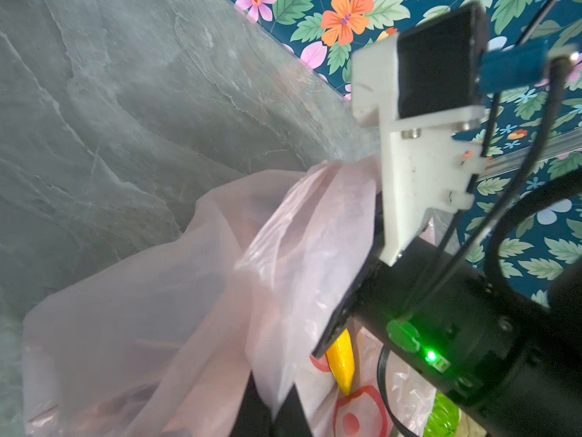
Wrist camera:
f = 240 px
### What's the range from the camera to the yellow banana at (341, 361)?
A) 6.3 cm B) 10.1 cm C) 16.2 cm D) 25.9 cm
D)

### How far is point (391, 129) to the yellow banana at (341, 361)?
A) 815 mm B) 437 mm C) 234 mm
C)

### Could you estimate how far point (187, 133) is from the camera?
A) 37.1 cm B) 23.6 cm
B)

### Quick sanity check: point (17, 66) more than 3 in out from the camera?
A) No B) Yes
B)

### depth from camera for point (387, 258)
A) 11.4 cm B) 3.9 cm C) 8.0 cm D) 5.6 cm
A)

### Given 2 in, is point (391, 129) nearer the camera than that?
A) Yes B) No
B)

